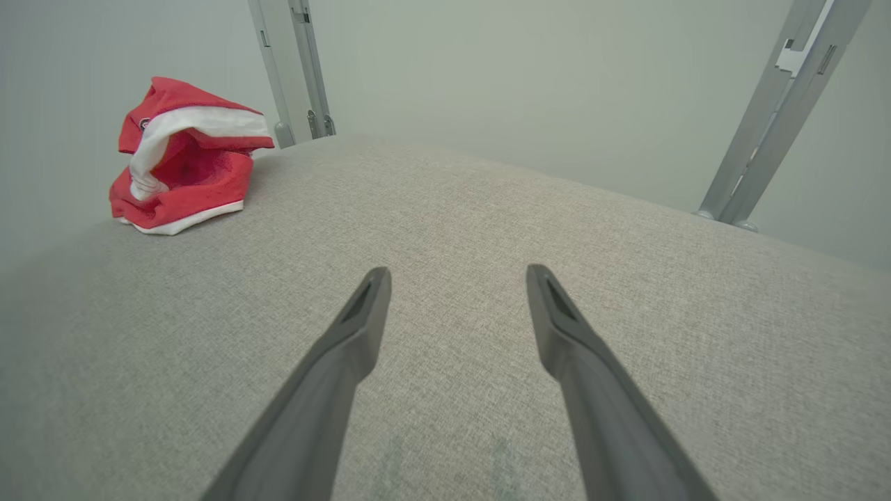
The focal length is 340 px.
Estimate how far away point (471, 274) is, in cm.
24.5
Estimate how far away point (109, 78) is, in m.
0.623
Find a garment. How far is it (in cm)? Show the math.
Position in the image: (193, 134)
Edges: (159, 233), (213, 95)
Size in pixels = √((213 - 159)² + (233 - 95)²) = 148 px
Physical size ≈ 14.3 cm
Distance from the camera = focal length × physical size / size in pixels = 340 × 14.3 / 148 = 32.9 cm
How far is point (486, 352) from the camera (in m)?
0.194
